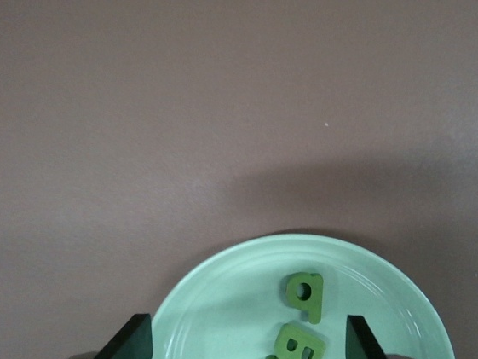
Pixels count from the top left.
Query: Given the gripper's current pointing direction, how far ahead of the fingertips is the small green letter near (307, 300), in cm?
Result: 5.5 cm.
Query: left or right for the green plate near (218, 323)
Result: Left.
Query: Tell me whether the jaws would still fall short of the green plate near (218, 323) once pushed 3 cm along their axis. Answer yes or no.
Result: Yes.
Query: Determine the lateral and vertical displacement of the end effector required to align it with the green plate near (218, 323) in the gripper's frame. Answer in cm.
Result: 2.5 cm left, 2.3 cm down.
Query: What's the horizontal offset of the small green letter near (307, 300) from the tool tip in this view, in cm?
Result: 3.5 cm right.
